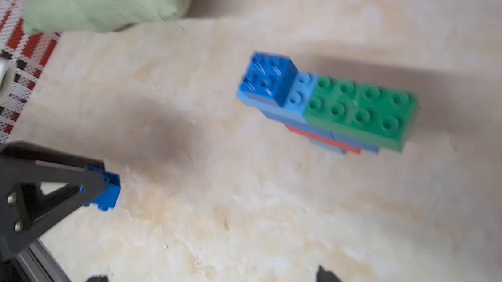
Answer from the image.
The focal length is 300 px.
To stop the blue block located at [271, 73] from being pushed sideways into the green brick located at [371, 113], which side of the blue block located at [271, 73] should a stopper go on, left or right, as the camera sees it? Right
Spin the picture half a turn in its own plane. Which side of the green brick located at [371, 113] is the blue block located at [271, 73] on then, right or left? Right
